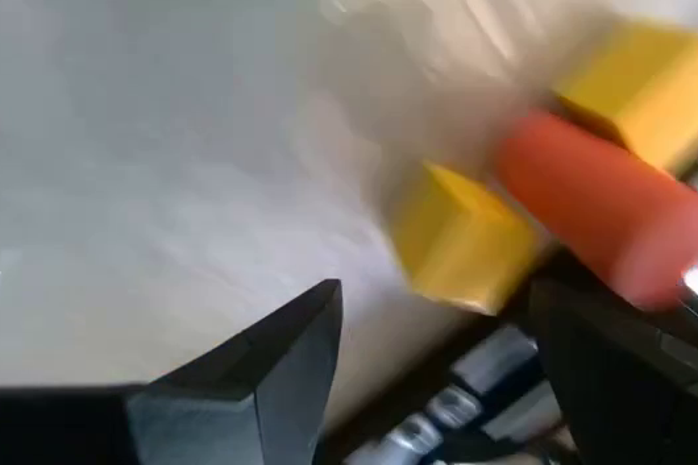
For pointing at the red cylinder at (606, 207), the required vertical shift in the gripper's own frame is up.
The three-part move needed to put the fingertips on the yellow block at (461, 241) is 0.8 centimetres right, 0.9 centimetres up and 1.8 centimetres forward.
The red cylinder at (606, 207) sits 4.9 centimetres from the gripper's fingertips.
